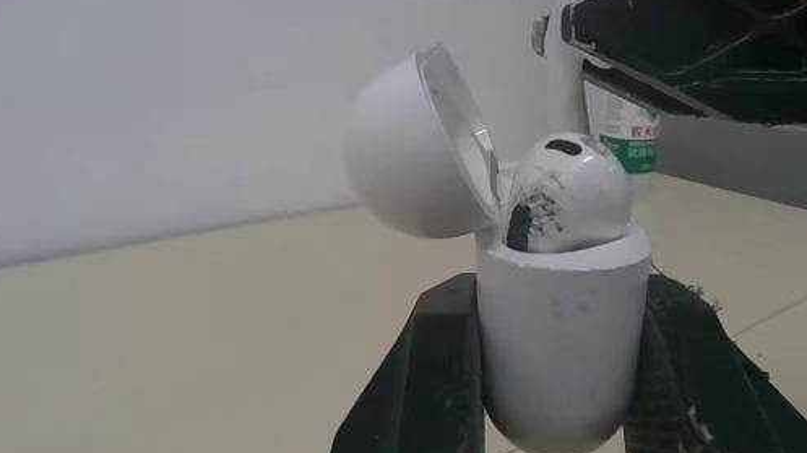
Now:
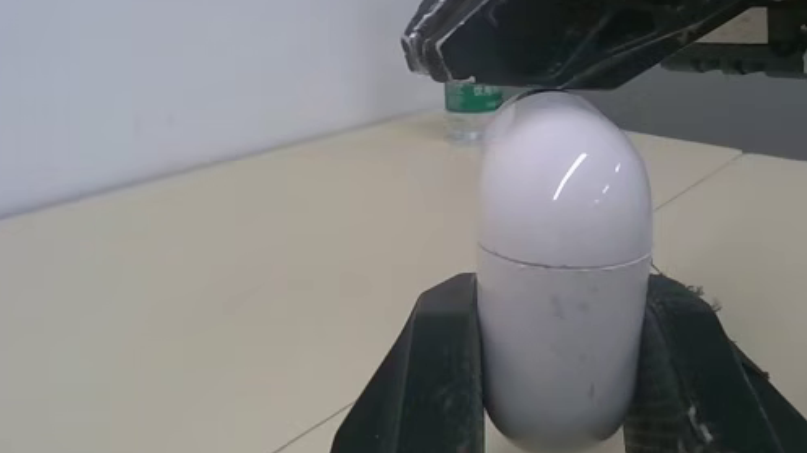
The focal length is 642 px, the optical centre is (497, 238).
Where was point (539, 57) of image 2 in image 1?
moved
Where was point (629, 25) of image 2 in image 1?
moved
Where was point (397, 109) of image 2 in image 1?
hidden
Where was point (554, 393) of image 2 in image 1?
moved
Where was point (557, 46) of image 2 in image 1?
moved
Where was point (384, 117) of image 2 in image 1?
hidden
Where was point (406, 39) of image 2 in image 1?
moved
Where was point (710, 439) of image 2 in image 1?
on the gripper
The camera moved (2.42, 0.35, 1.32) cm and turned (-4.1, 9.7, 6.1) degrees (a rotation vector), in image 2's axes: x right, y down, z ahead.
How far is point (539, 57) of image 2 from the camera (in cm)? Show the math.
In image 1: it moved, so can't triangulate
Estimated depth ≈ 8.5 cm
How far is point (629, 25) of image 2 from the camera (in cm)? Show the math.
In image 1: it moved, so can't triangulate
Estimated depth ≈ 8.8 cm
